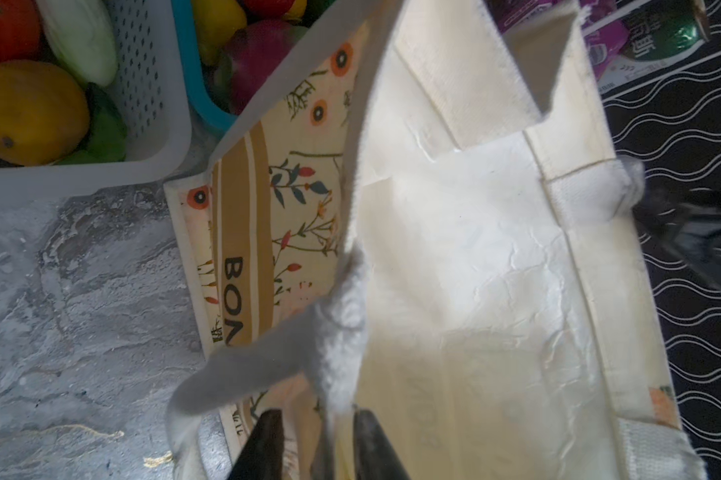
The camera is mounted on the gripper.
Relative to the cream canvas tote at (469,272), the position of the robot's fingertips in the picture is lower.
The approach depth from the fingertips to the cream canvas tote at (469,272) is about 15.1cm.
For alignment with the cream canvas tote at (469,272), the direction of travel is right.
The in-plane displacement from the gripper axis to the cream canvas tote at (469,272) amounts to 11.5cm right and 4.3cm down.
